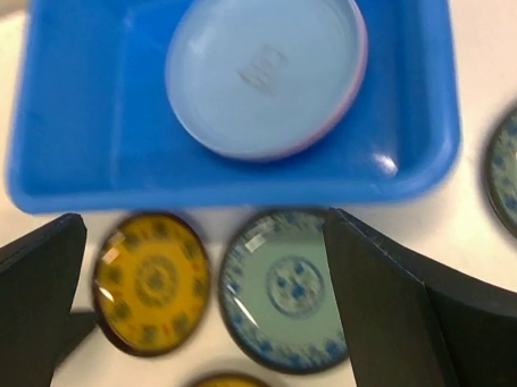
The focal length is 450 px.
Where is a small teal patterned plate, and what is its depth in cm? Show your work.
Position in the image: (278, 308)
Edge pixels: (264, 213), (291, 373)
Span in the image = sqrt((291 - 264)^2 + (373 - 213)^2) = 162 px
True span: about 14.2 cm
Distance from the camera = focal length * true span / span in the image = 450 * 14.2 / 162 = 39.4 cm
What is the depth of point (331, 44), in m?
0.40
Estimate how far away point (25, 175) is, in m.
0.43
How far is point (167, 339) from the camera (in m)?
0.45
